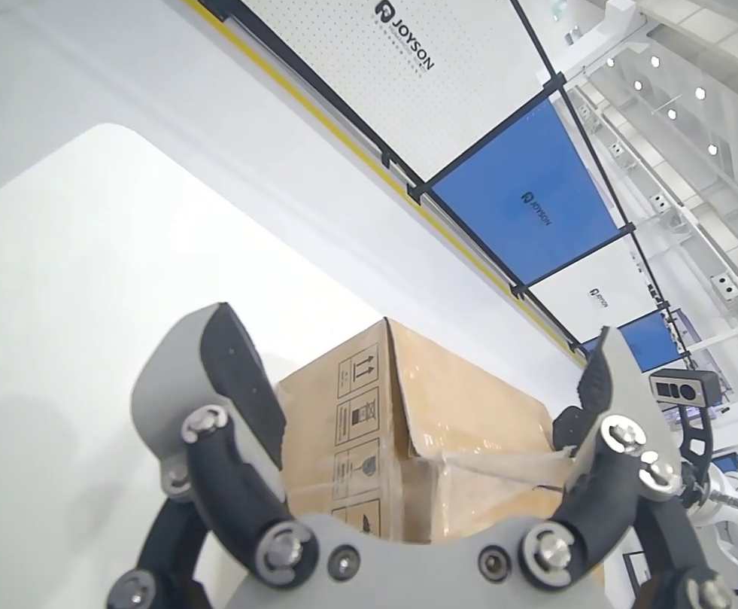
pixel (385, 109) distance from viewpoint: 84 inches
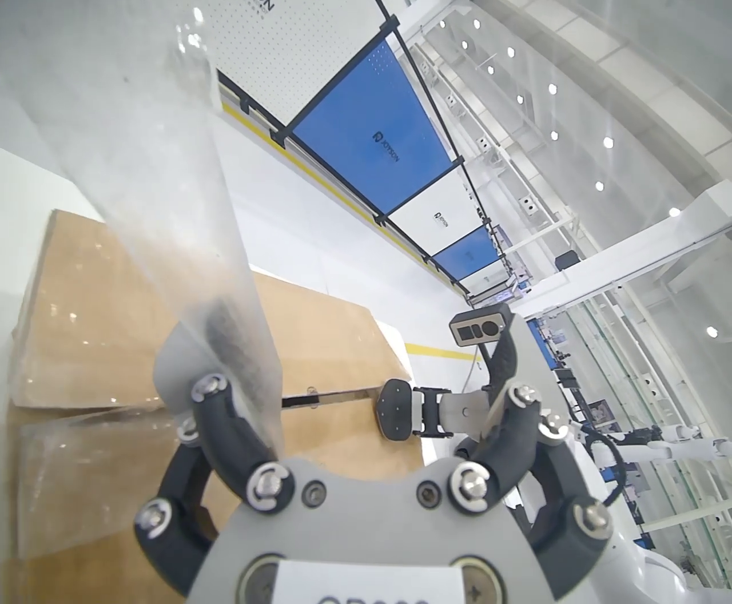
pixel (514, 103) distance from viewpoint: 263 inches
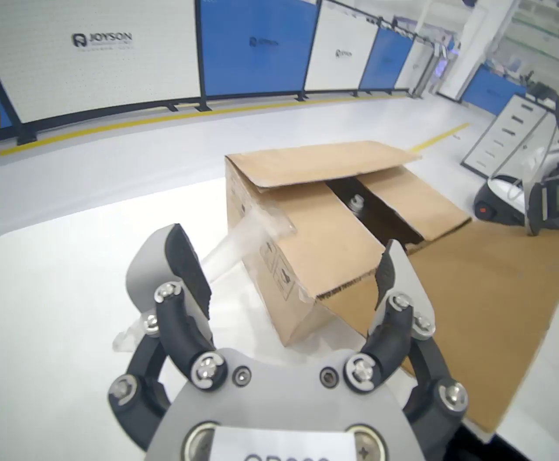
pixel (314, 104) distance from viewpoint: 113 inches
